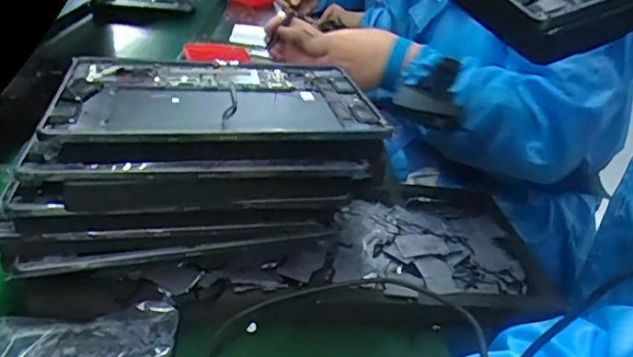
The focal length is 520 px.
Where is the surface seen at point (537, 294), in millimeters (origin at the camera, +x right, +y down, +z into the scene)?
(223, 117, 528)

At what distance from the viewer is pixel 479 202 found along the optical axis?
2.245 feet

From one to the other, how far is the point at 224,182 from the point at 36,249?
15.2cm

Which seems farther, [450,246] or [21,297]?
[450,246]

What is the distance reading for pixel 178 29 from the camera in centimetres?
136.3

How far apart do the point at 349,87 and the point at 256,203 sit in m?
0.155

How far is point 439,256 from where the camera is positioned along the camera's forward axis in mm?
532

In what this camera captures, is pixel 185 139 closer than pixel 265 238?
Yes

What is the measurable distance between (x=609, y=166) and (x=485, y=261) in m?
0.350

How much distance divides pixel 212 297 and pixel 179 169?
13.6 cm

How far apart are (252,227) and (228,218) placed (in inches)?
0.87

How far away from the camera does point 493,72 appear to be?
0.576 metres

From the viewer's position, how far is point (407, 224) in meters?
0.575

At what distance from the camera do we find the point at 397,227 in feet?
1.856

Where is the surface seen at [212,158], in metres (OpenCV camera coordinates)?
(-0.075, -0.014, 0.377)

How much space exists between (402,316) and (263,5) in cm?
135.6

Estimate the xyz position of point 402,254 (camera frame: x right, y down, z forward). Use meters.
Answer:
(0.087, 0.077, 0.534)

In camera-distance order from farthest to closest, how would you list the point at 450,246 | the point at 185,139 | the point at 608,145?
the point at 608,145, the point at 450,246, the point at 185,139

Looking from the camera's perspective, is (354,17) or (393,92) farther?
(354,17)

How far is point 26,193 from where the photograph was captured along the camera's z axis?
1.274 feet

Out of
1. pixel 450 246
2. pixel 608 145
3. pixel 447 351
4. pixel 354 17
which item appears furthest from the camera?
pixel 354 17

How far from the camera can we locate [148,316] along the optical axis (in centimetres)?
43.9

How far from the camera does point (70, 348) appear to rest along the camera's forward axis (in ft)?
1.338
